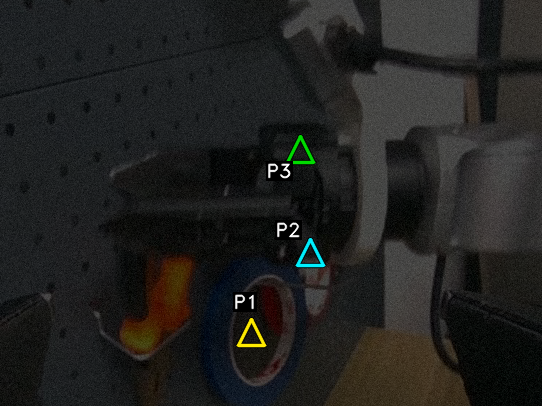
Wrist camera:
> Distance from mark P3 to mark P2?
49 mm
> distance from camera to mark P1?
433 mm
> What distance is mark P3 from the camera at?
278 mm
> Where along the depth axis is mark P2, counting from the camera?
275 mm
